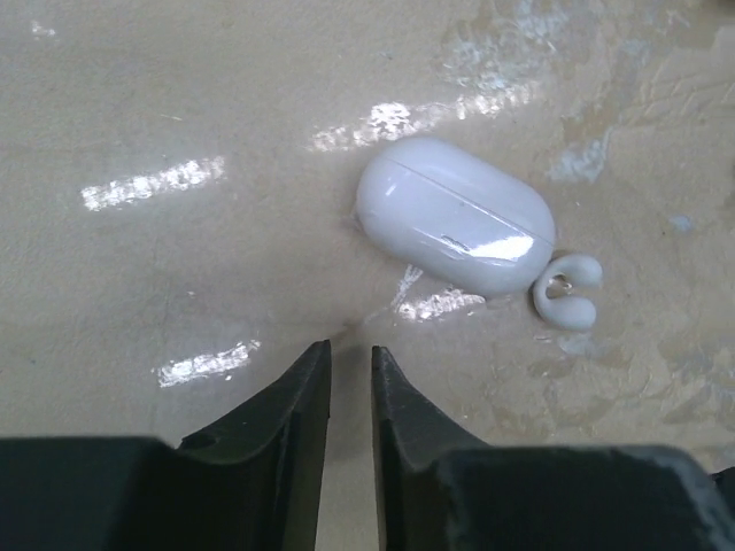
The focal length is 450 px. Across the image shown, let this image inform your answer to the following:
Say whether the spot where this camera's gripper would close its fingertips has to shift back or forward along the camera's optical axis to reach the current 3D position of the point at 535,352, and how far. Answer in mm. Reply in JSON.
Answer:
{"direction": "forward", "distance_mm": 23}

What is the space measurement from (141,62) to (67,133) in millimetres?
33

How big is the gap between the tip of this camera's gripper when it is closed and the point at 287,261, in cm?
3.9

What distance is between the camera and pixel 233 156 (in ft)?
0.49

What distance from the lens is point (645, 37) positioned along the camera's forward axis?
0.16m

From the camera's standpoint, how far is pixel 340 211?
0.511ft

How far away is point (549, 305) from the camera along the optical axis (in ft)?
0.54

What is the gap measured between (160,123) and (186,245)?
0.04 m

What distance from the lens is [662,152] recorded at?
0.17m

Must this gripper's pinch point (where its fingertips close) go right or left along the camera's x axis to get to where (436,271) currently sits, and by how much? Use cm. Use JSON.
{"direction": "right", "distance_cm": 2.8}

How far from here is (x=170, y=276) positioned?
153 millimetres

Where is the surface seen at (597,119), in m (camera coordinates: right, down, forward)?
(0.081, -0.058, 0.161)

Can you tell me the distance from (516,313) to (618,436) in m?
0.07

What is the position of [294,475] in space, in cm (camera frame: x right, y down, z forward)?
(-1.3, 3.1, 7.1)

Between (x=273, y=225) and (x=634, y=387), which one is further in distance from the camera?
(x=634, y=387)

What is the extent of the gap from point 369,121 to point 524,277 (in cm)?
7.4

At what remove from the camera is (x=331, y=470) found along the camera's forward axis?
16.9 centimetres

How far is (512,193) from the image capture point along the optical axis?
0.14 m

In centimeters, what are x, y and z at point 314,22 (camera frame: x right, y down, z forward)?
(-2.0, -8.4, 14.6)

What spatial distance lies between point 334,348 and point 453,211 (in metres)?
0.07

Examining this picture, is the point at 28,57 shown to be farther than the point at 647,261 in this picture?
No

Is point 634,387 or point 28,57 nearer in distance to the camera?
point 28,57

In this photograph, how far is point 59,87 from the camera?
141 millimetres

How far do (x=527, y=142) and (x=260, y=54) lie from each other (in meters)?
0.10

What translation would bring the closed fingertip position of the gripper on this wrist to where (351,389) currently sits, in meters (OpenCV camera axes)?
(0.000, 0.016, 0.017)
